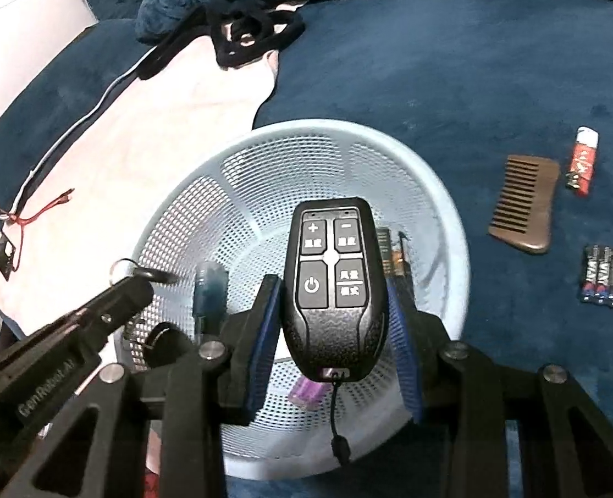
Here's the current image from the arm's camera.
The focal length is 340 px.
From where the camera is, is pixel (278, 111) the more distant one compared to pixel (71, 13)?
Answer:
No.
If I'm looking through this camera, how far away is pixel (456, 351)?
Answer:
0.075 m.
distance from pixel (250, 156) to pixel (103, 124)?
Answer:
0.492 m.
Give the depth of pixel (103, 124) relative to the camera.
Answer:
0.563 m.
